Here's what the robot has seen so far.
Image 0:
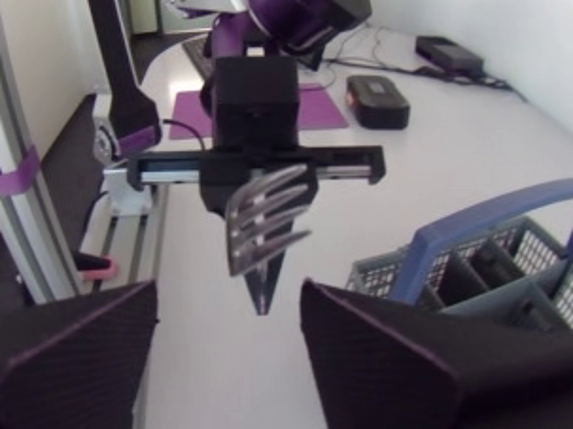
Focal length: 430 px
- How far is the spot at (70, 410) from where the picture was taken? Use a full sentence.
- The spot at (70, 410) lies at roughly 0.066 metres from the camera.
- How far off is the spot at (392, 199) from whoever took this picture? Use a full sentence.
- The photo places the spot at (392, 199) at a depth of 0.643 metres.
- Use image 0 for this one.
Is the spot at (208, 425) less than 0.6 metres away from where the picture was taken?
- yes
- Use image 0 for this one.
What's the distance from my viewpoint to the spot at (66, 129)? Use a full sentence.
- The camera sees the spot at (66, 129) at a depth of 2.377 metres.
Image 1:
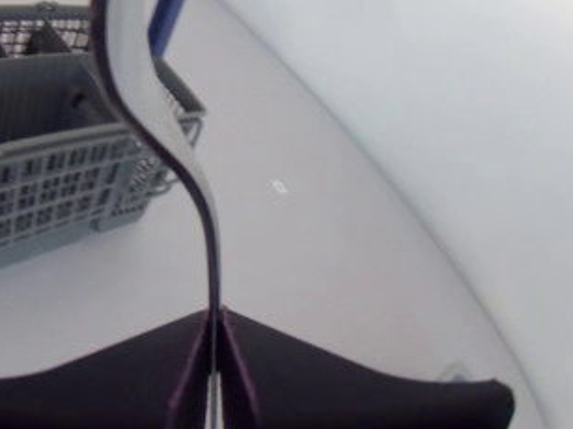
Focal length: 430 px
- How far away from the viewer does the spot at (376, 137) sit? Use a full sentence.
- The spot at (376, 137) lies at roughly 0.710 metres from the camera.
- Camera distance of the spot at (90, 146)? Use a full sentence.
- The distance between the camera and the spot at (90, 146) comes out to 0.214 metres.
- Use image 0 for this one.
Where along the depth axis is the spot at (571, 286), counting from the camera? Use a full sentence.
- The spot at (571, 286) has a depth from the camera of 0.362 metres.
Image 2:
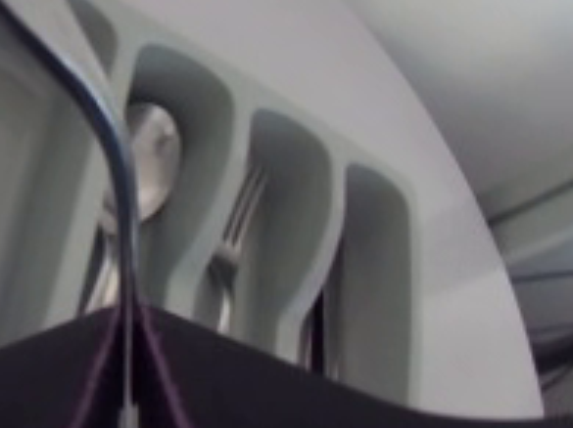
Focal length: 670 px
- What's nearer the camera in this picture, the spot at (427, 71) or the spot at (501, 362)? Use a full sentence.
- Checking the spot at (427, 71) against the spot at (501, 362), the one with less depth is the spot at (501, 362).
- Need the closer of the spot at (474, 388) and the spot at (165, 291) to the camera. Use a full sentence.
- Of the spot at (474, 388) and the spot at (165, 291), the lower depth value goes to the spot at (165, 291).
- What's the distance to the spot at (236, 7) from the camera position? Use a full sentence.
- The spot at (236, 7) has a depth from the camera of 0.441 metres.
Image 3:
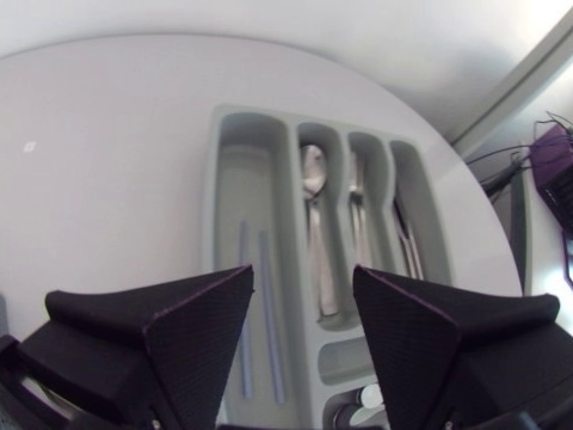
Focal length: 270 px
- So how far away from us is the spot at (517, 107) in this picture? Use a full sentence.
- In camera coordinates, the spot at (517, 107) has a depth of 0.350 metres.
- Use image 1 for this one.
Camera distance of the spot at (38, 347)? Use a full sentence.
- The distance from the camera to the spot at (38, 347) is 0.223 metres.
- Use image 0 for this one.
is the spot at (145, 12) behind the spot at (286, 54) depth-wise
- yes
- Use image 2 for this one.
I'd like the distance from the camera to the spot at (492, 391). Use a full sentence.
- From the lens, the spot at (492, 391) is about 0.495 metres away.
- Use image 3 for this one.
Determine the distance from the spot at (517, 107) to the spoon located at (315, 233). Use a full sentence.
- As the crow flies, the spot at (517, 107) to the spoon located at (315, 233) is 0.470 metres.
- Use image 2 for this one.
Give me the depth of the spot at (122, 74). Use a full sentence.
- The camera sees the spot at (122, 74) at a depth of 0.264 metres.
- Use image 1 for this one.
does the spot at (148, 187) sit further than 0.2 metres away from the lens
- yes
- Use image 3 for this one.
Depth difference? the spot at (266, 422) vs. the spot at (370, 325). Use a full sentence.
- The spot at (266, 422) sits deeper in the scene than the spot at (370, 325), by 0.104 metres.
